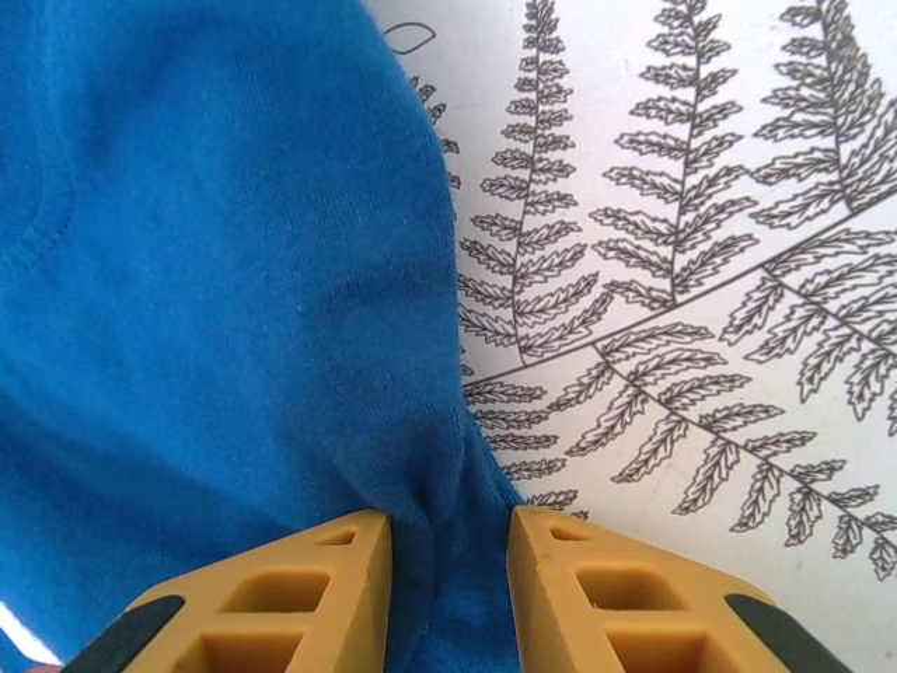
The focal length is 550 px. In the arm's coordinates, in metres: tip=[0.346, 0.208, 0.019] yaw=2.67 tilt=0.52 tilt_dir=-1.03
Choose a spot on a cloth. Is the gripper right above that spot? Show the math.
Cloth: pixel (231, 370)
Spot straight below the gripper: (453, 536)
Offset right in the image: about -0.037 m
Offset up in the image: about 0.027 m
Image right, in the arm's axes = (cos(yaw), sin(yaw)) = (cos(2.67), sin(2.67)) = (-0.891, 0.454)
Image up, in the arm's axes = (-sin(yaw), cos(yaw)) = (-0.454, -0.891)
Move = offset right * image right + offset up * image up = -0.037 * (-0.891, 0.454) + 0.027 * (-0.454, -0.891) = (0.021, -0.041) m
Goal = tip + move = (0.346, 0.208) + (0.021, -0.041) = (0.367, 0.167) m
Distance to move = sqrt(0.021^2 + (-0.041)^2) = 0.046 m
Lined up (within 0.02 m)? 0.046 >= 0.02, so no
